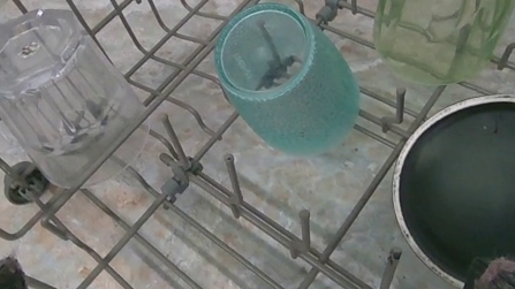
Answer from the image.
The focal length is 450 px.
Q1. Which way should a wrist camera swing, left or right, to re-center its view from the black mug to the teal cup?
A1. Left.

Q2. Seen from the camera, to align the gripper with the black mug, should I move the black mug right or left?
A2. Left.

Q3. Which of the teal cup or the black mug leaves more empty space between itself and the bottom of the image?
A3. The teal cup.

